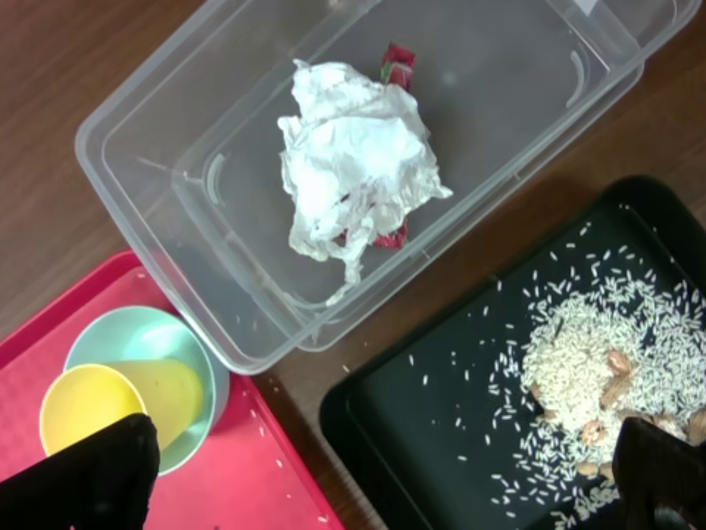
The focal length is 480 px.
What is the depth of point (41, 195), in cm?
40.5
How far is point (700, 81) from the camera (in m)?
0.33
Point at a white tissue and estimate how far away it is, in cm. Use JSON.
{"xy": [358, 156], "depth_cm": 31.2}
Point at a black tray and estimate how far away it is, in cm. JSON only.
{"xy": [394, 436], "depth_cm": 35.0}
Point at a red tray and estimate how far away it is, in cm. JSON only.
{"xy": [244, 486], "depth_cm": 36.4}
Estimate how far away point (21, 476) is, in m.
0.07
